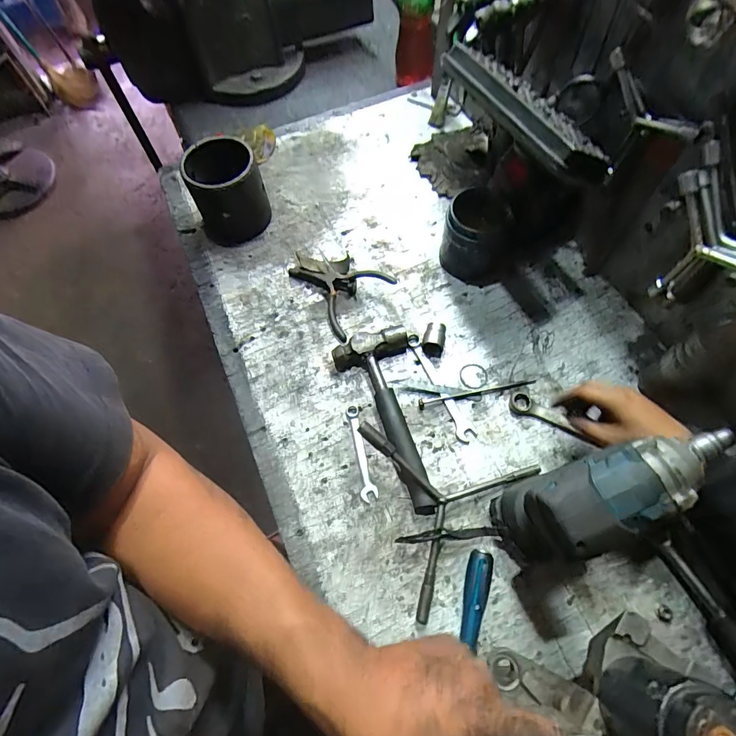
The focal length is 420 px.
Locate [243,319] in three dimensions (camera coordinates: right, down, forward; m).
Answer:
(-0.186, -0.072, 0.635)

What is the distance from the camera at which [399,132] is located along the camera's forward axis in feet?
2.624

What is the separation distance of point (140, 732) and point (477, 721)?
0.191 meters

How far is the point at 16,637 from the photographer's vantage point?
182 millimetres

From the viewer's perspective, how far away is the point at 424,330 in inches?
24.33

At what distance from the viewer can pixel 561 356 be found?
1.965ft

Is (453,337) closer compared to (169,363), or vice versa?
(453,337)

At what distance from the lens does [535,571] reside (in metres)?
0.493

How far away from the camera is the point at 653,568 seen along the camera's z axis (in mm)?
482

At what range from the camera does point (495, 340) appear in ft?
2.012

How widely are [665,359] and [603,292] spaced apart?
0.524ft

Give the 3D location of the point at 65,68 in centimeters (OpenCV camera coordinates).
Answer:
(-122.1, -121.1, 170.9)

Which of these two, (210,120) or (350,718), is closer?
(350,718)

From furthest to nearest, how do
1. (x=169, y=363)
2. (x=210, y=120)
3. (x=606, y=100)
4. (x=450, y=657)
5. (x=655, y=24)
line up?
(x=169, y=363) → (x=210, y=120) → (x=606, y=100) → (x=655, y=24) → (x=450, y=657)

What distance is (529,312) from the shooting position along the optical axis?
0.638m

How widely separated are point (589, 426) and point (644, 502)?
17.8 cm

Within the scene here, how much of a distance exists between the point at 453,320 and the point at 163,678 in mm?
513

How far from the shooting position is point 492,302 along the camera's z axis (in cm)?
64.0

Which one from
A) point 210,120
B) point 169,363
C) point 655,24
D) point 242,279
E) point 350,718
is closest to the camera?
point 350,718

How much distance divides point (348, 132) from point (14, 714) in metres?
0.863

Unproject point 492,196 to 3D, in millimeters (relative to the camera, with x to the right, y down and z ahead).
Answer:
(181, -249, 617)

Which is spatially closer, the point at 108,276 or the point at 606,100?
the point at 606,100

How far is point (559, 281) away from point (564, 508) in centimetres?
45.7
